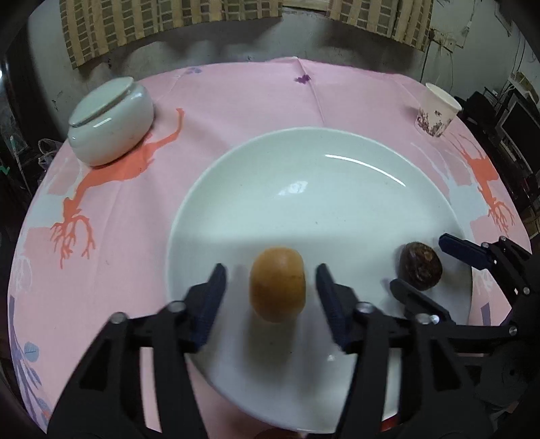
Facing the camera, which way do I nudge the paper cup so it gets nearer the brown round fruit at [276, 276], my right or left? right
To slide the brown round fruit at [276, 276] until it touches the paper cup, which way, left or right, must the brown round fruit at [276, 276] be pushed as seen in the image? right
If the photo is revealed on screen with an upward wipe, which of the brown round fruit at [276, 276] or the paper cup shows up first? the brown round fruit
